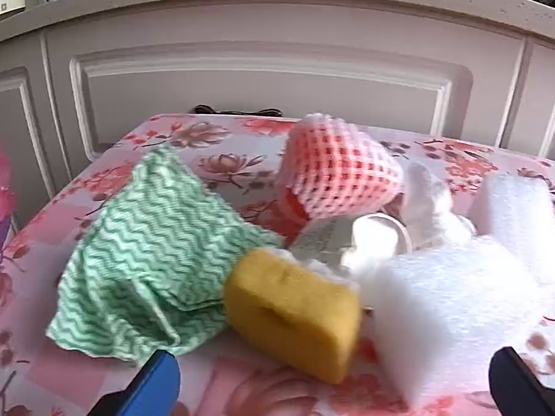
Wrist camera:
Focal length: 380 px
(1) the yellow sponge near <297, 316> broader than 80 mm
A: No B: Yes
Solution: A: No
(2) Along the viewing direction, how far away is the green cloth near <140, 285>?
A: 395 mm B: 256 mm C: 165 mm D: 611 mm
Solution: C: 165 mm
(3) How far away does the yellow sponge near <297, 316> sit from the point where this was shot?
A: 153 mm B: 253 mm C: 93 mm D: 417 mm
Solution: A: 153 mm
